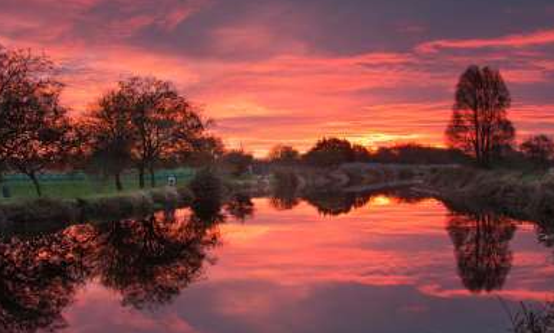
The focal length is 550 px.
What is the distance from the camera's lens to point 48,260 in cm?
2078

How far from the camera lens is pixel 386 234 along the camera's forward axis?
85.9ft

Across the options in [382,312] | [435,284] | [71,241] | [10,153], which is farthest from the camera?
[10,153]

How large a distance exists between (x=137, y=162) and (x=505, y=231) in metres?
37.3

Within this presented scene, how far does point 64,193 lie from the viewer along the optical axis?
47.2 m

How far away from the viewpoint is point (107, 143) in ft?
166

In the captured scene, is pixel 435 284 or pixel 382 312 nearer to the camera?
pixel 382 312

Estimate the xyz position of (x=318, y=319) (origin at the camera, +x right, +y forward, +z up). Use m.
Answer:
(0.96, 12.62, -3.50)

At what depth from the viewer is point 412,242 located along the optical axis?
76.1 feet

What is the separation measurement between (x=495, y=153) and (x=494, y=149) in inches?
18.5

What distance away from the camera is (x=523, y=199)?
1417 inches

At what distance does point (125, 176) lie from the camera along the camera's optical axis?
3075 inches

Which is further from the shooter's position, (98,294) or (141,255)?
(141,255)

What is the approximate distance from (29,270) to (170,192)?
95.0 ft

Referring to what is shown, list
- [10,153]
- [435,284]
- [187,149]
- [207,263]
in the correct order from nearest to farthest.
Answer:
[435,284] < [207,263] < [10,153] < [187,149]

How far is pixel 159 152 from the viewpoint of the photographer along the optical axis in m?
54.7

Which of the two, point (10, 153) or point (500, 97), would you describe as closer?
point (10, 153)

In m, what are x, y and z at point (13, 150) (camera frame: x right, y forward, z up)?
(-16.20, 34.05, 0.98)

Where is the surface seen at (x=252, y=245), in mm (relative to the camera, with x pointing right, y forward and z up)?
(-1078, 24414, -3507)

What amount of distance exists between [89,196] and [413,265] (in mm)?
26870

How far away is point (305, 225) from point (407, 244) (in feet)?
30.5

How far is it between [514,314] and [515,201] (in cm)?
2748

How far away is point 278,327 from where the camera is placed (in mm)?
12149
